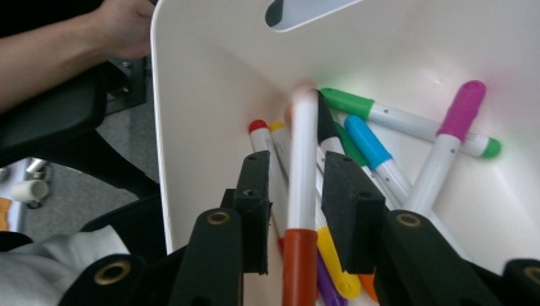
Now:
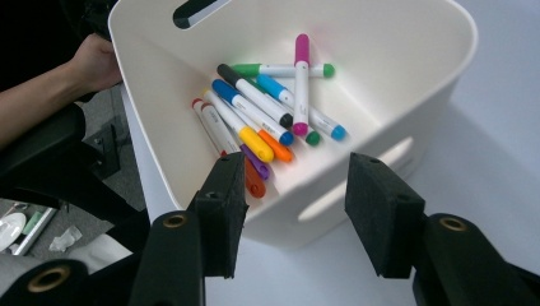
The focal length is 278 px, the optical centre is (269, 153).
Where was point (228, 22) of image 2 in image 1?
[348, 28]
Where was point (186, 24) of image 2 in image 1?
[277, 16]
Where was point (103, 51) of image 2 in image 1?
[141, 14]
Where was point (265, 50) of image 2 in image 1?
[383, 74]
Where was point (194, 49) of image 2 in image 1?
[280, 59]
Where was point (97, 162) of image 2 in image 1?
[122, 89]
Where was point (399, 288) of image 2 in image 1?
out of view
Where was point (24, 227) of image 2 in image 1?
hidden
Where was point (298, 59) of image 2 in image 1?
[448, 125]
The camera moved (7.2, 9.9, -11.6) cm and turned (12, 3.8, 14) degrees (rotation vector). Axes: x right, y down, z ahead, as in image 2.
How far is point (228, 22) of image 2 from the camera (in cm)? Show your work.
In image 1: (348, 28)
Lens distortion: small
Without the rotation = (348, 28) rotated by (-12, -3.8, -14) degrees = (301, 82)
Disparity in x = 301 - 228 = 73 px
Pixels from centre = 301 - 269 = 32 px
Depth = (focal length * move right - pixels from centre * move ahead) / disparity = (278 * 7.2 - 32 * (-11.6)) / 73 = (2001.6 - (-371.2)) / 73 = 2372.8 / 73 = 32.5 cm
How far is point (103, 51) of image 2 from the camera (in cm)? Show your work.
In image 1: (141, 14)
Lens distortion: small
Without the rotation = (141, 14) rotated by (-12, -3.8, -14) degrees = (105, 112)
Disparity in y = 112 - 51 = 61 px
Pixels from centre = 112 - 153 = -41 px
Depth = (focal length * move down - pixels from centre * move ahead) / disparity = (278 * 9.9 - (-41) * (-11.6)) / 61 = (2752.2 - 475.6) / 61 = 2276.6 / 61 = 37.3 cm
